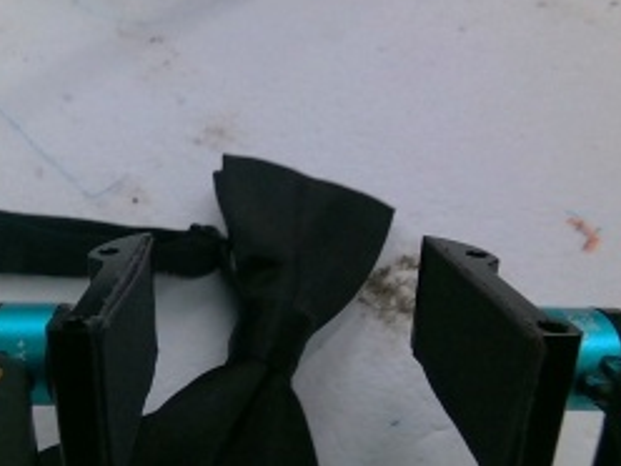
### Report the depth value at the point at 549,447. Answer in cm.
7.5 centimeters

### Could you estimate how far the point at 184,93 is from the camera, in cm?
18.1 centimeters

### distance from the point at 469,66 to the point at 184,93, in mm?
100 millimeters

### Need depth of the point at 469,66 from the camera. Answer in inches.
7.9 inches

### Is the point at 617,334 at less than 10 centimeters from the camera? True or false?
True

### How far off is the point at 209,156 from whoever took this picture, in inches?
6.5 inches

